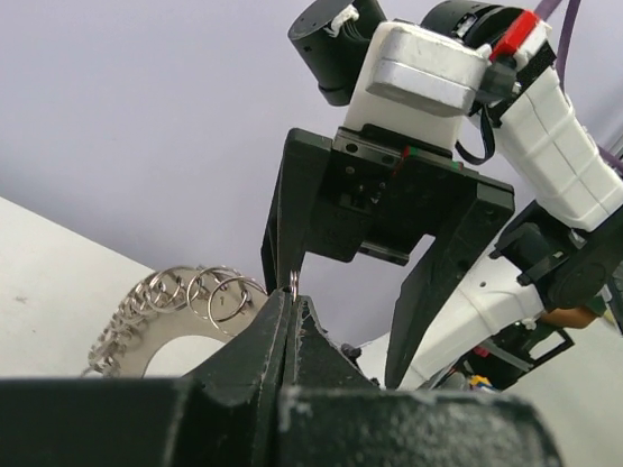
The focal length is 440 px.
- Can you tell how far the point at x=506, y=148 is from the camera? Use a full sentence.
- The scene depth at the point at x=506, y=148 is 35.9cm.
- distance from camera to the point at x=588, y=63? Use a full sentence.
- The point at x=588, y=63 is at a depth of 62.9cm.
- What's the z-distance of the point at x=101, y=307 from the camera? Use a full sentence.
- The point at x=101, y=307 lies at roughly 56.0cm from the camera.
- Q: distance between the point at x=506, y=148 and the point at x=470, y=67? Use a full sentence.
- The distance separating the point at x=506, y=148 and the point at x=470, y=67 is roughly 20.6cm.
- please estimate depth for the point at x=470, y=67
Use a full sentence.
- The depth of the point at x=470, y=67 is 17.6cm.
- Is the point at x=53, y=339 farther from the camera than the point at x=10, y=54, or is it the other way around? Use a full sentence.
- Of the point at x=53, y=339 and the point at x=10, y=54, the more distant from the viewpoint is the point at x=10, y=54.
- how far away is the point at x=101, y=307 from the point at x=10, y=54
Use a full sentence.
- The estimated distance from the point at x=101, y=307 to the point at x=10, y=54 is 38.2cm.
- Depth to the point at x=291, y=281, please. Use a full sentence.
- From where the picture was taken, the point at x=291, y=281 is about 23.5cm away.
